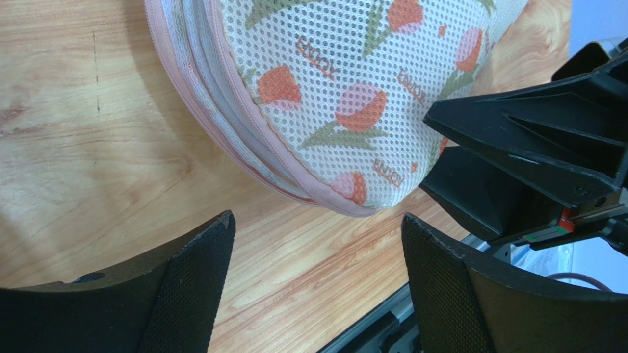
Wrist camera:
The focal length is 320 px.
Query: How far does the arm still need to advance before the fingertips are even with the bag at column 310, row 79 in centimetres?
Result: 3.1 centimeters
